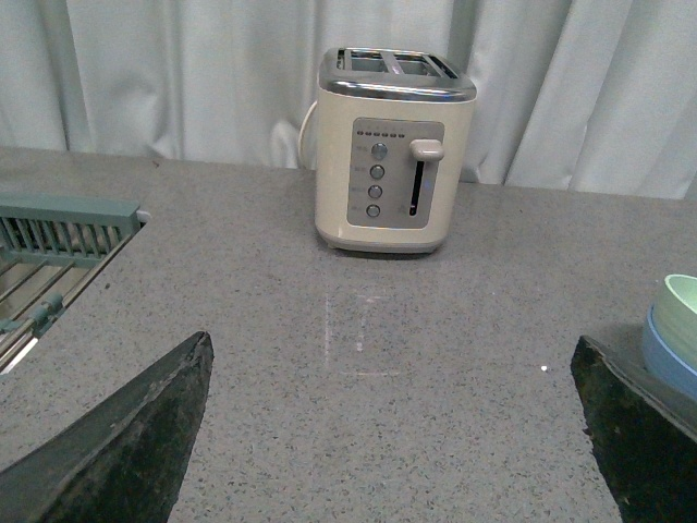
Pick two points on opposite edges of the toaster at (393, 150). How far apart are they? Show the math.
Physical size ≈ 14.4 cm
Endpoints: (317, 146), (462, 155)
Apparent size = sqrt((462 - 317)^2 + (155 - 146)^2) = 145 px
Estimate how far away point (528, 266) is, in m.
0.50
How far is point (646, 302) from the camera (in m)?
0.46
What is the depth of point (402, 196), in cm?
43.7
